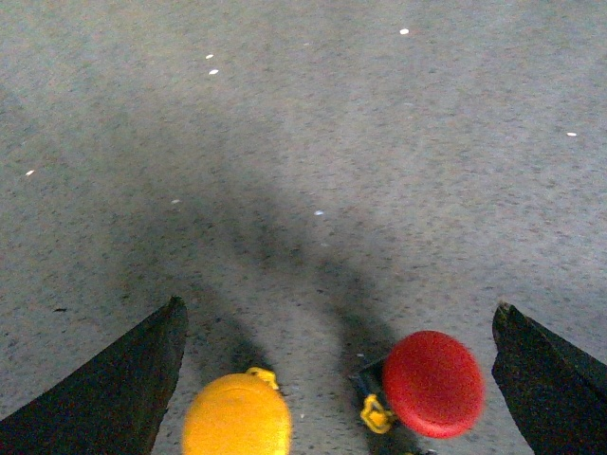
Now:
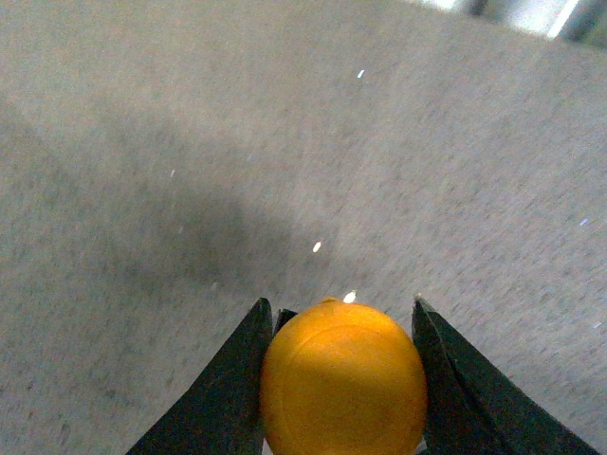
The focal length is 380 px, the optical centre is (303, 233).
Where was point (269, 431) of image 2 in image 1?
on the gripper
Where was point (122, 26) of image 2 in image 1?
out of view
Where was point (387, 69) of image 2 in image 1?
out of view
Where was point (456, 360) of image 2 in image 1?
on the gripper
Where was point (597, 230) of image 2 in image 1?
out of view
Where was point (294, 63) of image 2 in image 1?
out of view
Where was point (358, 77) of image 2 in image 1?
out of view
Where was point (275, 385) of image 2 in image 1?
on the gripper
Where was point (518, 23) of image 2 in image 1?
out of view
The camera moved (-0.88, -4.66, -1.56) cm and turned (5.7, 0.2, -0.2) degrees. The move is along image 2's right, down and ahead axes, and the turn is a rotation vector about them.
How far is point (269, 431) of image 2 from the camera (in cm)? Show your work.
Match in image 1: it moves with the camera, so can't triangulate
Estimated depth: about 7.7 cm
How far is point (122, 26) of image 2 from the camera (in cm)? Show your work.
Match in image 1: out of view, so can't triangulate
Estimated depth: about 46.0 cm
